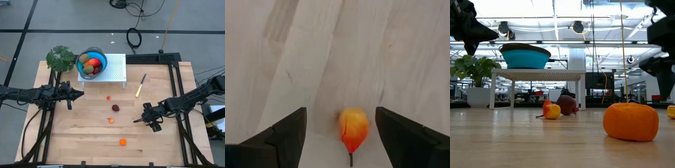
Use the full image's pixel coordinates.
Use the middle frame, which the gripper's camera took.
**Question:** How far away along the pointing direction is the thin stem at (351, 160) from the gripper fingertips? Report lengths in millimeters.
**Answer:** About 15 millimeters.

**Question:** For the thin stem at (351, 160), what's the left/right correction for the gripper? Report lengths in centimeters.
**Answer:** Right: 1.4 centimeters.

